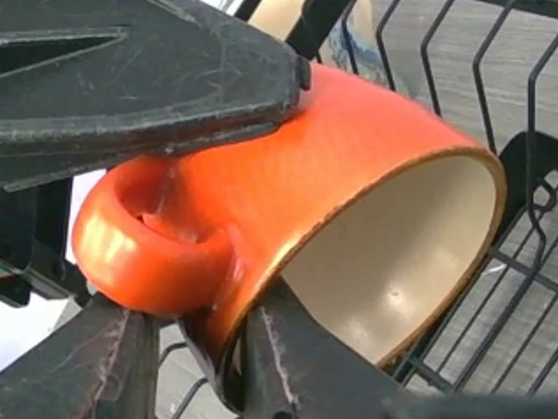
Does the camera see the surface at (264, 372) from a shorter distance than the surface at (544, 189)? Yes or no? yes
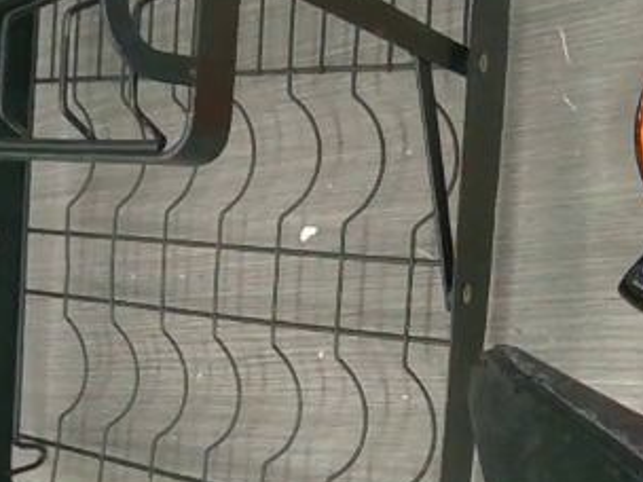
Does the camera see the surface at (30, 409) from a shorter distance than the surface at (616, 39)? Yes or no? no
